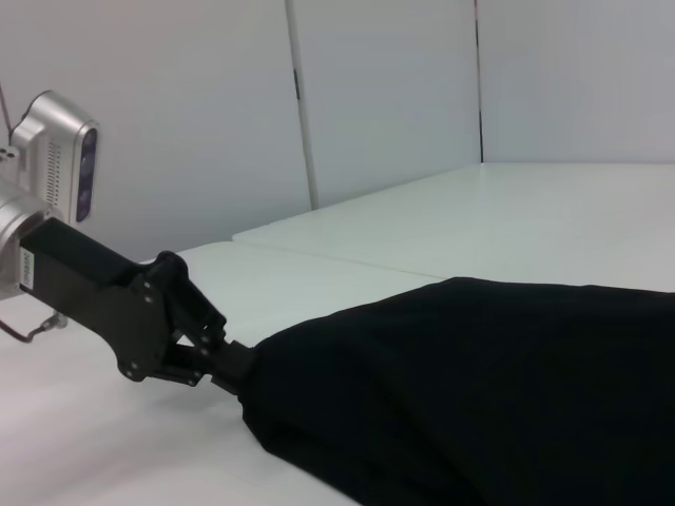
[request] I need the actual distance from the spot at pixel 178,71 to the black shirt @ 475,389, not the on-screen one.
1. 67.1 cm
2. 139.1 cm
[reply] 1
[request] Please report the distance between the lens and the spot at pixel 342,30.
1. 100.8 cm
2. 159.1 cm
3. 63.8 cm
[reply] 1
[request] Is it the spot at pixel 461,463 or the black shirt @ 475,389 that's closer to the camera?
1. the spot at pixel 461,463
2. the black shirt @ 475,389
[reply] 1
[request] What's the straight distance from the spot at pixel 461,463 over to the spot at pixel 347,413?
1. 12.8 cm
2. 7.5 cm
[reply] 2
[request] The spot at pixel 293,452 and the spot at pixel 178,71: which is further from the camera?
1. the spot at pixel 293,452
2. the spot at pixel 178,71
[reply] 2
